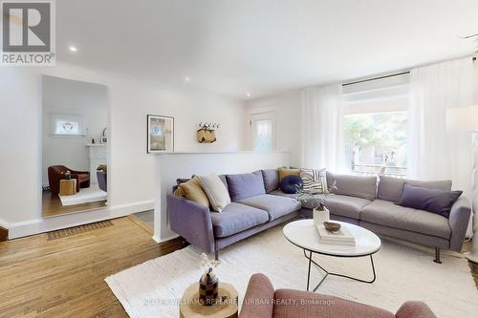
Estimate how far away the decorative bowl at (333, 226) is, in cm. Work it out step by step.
Endpoints: (323, 224), (341, 226)
Real size ≈ 16.5 cm
Size in the image = √((341 - 323)² + (226 - 224)²) = 18 px
Focal length ≈ 210 px
Distance from the camera = focal length × real size / size in the image = 210 × 16.5 / 18 = 192.5 cm
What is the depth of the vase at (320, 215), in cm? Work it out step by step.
Endpoints: (316, 207), (316, 226)
Real size ≈ 18.6 cm
Size in the image = 226 - 207 = 19 px
Distance from the camera = focal length × real size / size in the image = 210 × 18.6 / 19 = 205.6 cm
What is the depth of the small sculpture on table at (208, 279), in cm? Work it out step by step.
Endpoints: (206, 254), (205, 305)
Real size ≈ 28.3 cm
Size in the image = √((206 - 205)² + (305 - 254)²) = 51 px
Distance from the camera = focal length × real size / size in the image = 210 × 28.3 / 51 = 116.5 cm
